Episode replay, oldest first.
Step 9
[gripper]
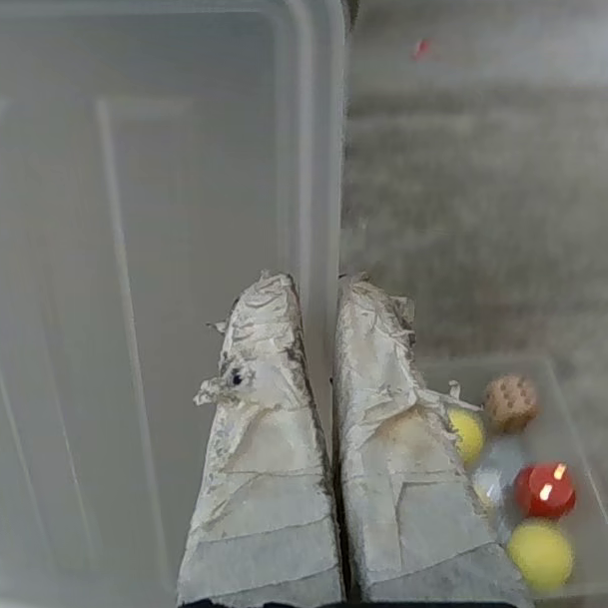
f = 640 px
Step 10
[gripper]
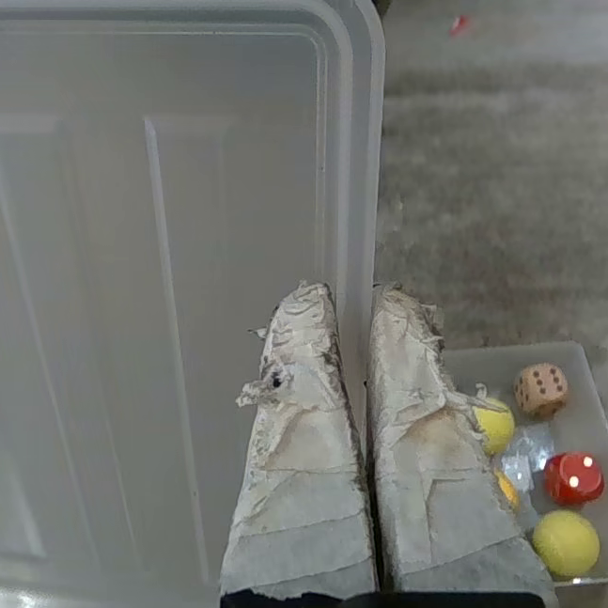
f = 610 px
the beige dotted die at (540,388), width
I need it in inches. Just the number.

2.4

